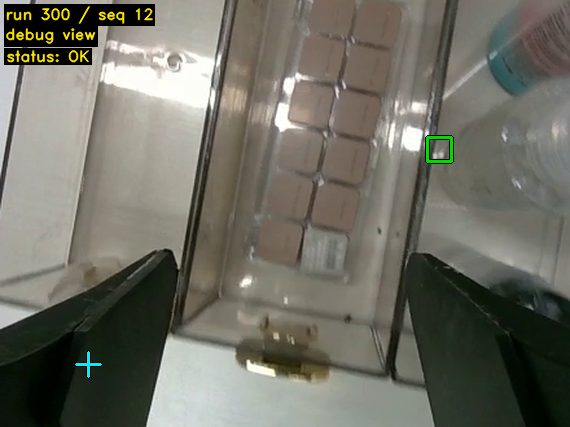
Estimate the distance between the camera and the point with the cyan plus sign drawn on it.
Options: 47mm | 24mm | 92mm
92mm
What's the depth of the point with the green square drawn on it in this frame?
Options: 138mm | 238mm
238mm
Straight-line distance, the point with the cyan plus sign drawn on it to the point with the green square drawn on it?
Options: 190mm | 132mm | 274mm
190mm
